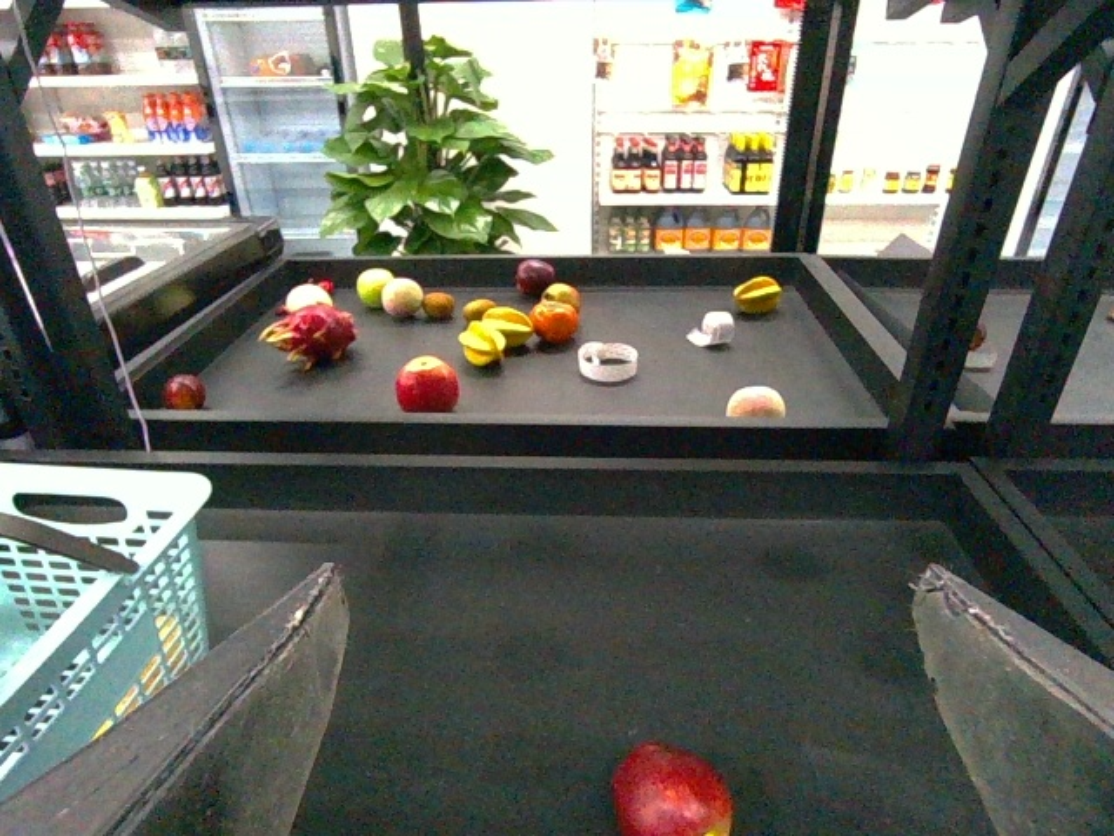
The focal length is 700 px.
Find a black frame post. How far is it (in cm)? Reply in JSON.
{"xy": [818, 94], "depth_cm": 162.3}
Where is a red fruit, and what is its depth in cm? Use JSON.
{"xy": [671, 793], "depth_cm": 47.2}
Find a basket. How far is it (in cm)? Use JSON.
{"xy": [94, 640], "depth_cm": 47.9}
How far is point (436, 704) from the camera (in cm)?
60.5
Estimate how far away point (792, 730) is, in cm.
57.2
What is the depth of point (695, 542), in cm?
77.9
